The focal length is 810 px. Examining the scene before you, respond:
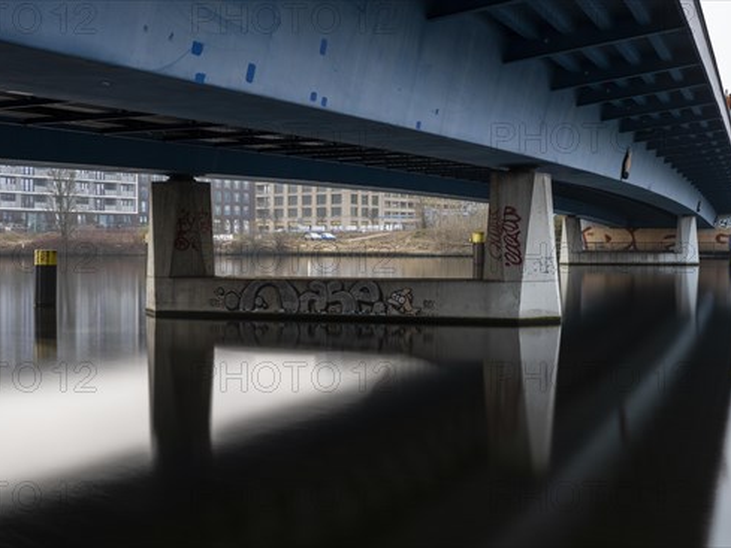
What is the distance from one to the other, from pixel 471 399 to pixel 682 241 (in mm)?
68673

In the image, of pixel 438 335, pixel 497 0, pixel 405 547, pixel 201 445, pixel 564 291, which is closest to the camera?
pixel 405 547

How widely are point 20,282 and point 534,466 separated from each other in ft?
158

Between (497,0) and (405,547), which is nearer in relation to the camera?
(405,547)

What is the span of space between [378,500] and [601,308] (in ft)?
93.6

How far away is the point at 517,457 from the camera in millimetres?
10606

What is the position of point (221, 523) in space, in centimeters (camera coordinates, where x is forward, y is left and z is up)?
(790, 141, -246)

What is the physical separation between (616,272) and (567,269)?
20.4 feet

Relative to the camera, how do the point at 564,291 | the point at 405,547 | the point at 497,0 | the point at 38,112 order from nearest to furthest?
the point at 405,547
the point at 497,0
the point at 38,112
the point at 564,291

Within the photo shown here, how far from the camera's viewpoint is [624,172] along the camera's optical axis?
31013 millimetres

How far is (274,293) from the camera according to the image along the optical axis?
91.9 feet

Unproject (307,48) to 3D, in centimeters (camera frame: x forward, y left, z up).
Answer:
(1319, 96, 370)

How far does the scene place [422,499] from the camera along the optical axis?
8.81 metres

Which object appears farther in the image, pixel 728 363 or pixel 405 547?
pixel 728 363

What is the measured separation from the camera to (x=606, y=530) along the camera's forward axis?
25.7ft

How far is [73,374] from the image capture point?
17.0 meters

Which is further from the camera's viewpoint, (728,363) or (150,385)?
(728,363)

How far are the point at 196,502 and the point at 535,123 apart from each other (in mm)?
16453

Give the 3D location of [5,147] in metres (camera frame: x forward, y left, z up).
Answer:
(20.80, 9.43, 3.33)

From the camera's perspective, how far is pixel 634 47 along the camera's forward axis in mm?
19720

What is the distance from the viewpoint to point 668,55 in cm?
2008

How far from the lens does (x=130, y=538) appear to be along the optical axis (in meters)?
7.44

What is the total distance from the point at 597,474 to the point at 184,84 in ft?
24.9
